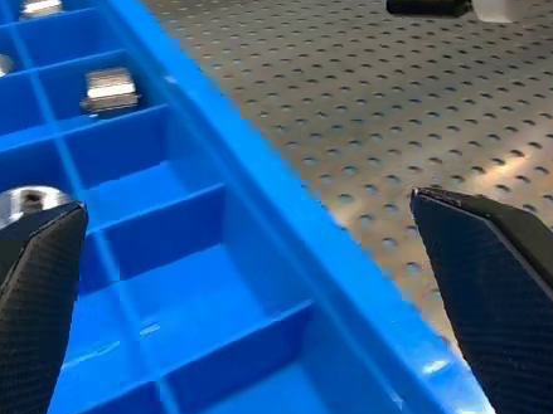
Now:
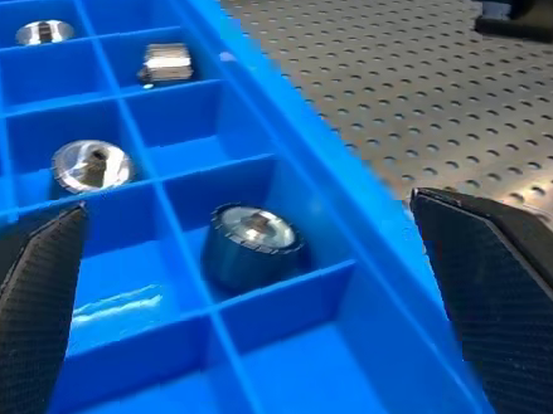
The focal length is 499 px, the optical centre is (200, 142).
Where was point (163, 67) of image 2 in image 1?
[105, 96]
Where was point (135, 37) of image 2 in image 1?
[77, 64]
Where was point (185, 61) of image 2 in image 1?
[128, 87]
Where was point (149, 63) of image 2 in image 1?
[90, 93]
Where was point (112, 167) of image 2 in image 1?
hidden
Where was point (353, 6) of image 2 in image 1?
[307, 7]
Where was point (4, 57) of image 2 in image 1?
out of view
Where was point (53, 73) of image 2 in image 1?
out of view
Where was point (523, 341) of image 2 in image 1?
on the gripper
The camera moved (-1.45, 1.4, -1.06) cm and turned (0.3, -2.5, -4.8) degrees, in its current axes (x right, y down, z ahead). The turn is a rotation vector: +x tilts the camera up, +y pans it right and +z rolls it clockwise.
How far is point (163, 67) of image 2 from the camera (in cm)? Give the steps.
In image 1: (105, 96)
Lens distortion: small
Without the rotation = (105, 96) rotated by (-0.3, 2.5, 4.8) degrees = (131, 92)
Disparity in x = 131 − 163 = -32 px
Pixels from centre = 131 − 200 = -69 px
Depth = (focal length × move right − pixels from centre × move ahead) / disparity = (499 × (-1.45) − (-69) × (-1.06)) / (-32) = (-723.55 − 73.14) / (-32) = -796.69 / (-32) = 24.9 cm
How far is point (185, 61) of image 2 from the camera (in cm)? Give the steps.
In image 1: (128, 87)
Lens distortion: small
Without the rotation = (128, 87) rotated by (-0.3, 2.5, 4.8) degrees = (155, 85)
Disparity in x = 155 − 185 = -30 px
Pixels from centre = 155 − 200 = -45 px
Depth = (focal length × move right − pixels from centre × move ahead) / disparity = (499 × (-1.45) − (-45) × (-1.06)) / (-30) = (-723.55 − 47.7) / (-30) = -771.25 / (-30) = 25.7 cm
